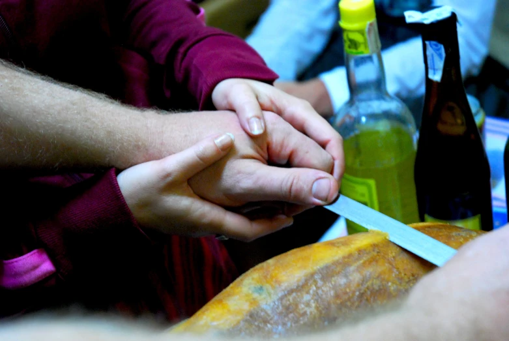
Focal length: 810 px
(1) depth of the dark brown beer bottle seen at (448,133)
Report lengths in cm. Roughly is fine. Format: JSON
Solution: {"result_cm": 87}
(2) does point (212,199) exceed 50cm in distance from the camera
Format: JSON
Solution: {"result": true}
(3) From this vantage point, how far off is point (277,182)? Report lengths in cm. Roughly is fine. Format: JSON
Solution: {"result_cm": 74}
(4) Depth to point (392,237), please. Report lengths in cm. Roughly is fine. Format: JSON
Solution: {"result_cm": 67}
(5) So how far away from us is point (166,222) in this picture? Report lengths in cm. Roughly is fine. Format: JSON
Solution: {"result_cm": 76}
(6) Distance of point (166,222) relative to the dark brown beer bottle seen at (448,133)? Report lengths in cm. Roughly is fine. Format: JSON
Solution: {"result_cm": 32}
(7) Estimate the real-world distance between point (277,182) and point (212,199). Report lengths in cm. Roughly is fine. Format: JSON
Solution: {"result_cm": 7}
